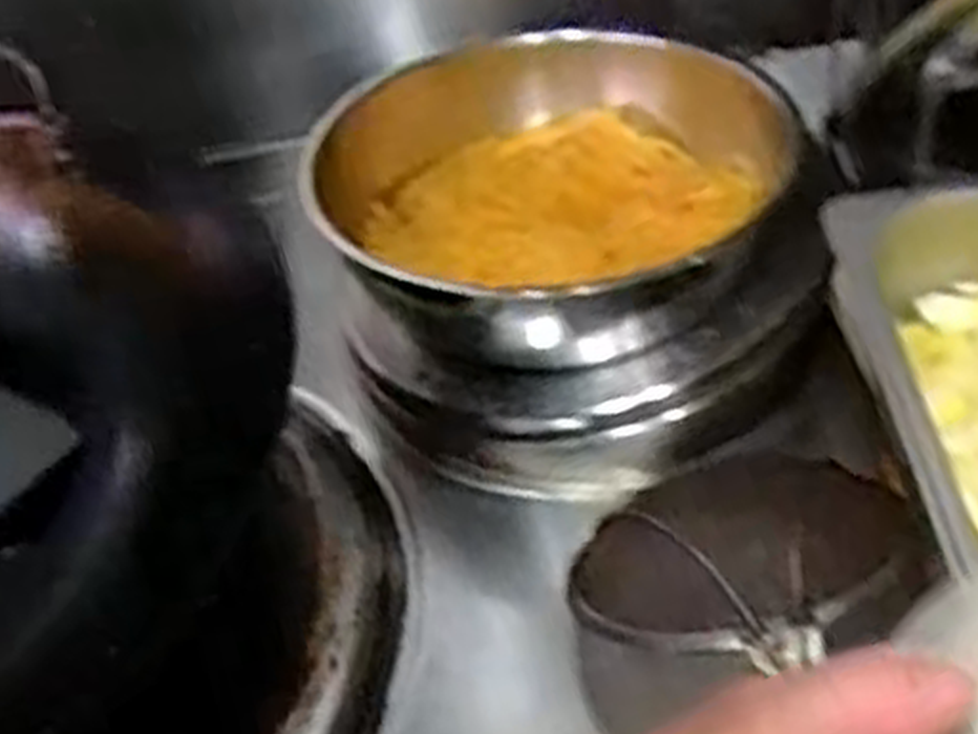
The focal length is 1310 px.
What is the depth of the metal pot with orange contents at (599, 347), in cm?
77.3
